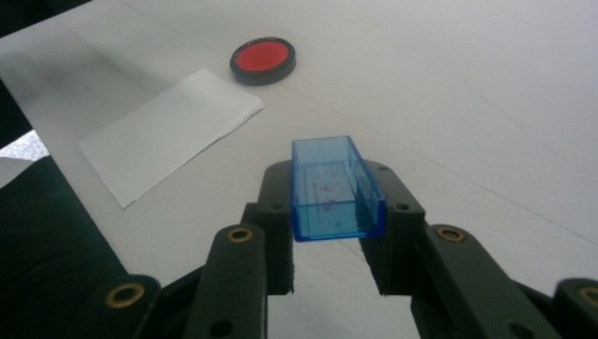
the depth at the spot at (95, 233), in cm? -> 23.1 centimetres.
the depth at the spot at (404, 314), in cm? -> 16.6 centimetres.
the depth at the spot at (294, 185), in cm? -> 9.1 centimetres.
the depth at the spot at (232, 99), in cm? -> 29.9 centimetres.
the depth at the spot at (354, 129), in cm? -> 25.4 centimetres.
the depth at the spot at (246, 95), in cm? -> 30.0 centimetres.
